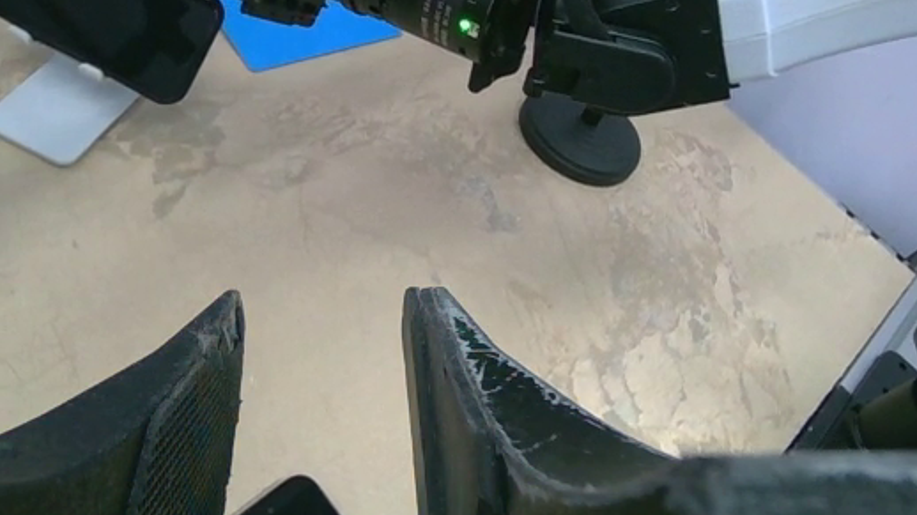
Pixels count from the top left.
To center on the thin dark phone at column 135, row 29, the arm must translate left.
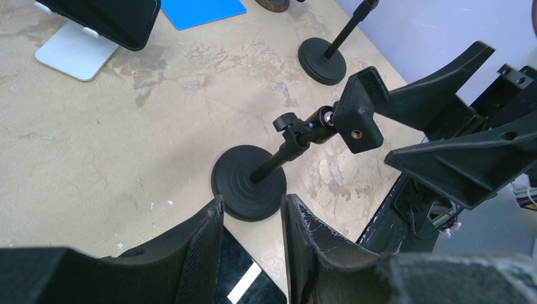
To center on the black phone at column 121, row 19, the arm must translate left.
